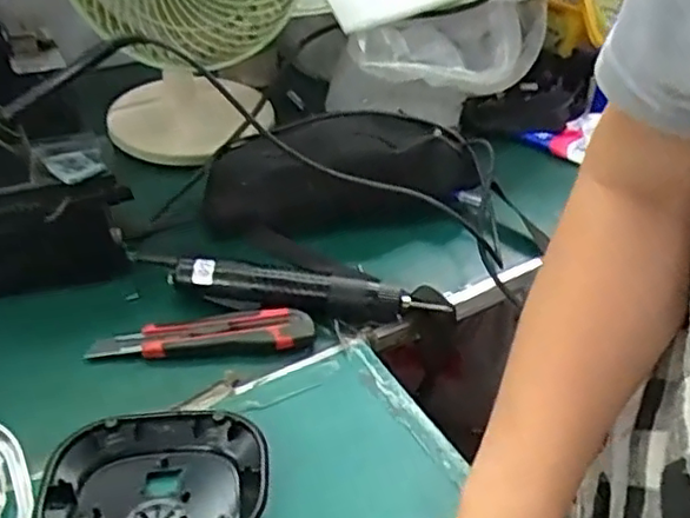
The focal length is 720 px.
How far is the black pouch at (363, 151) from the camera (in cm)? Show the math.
Edges: (201, 211), (470, 159)
Physical size across the view ~ 27.8 cm
Apparent size = sqrt((470 - 201)**2 + (211 - 159)**2) = 274 px
Distance = focal length * physical size / apparent size = 720 * 27.8 / 274 = 73.1 cm
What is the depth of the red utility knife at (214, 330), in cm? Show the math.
Edges: (91, 345), (315, 330)
Physical size across the view ~ 18.6 cm
Apparent size = sqrt((315 - 91)**2 + (345 - 330)**2) = 225 px
Distance = focal length * physical size / apparent size = 720 * 18.6 / 225 = 59.5 cm
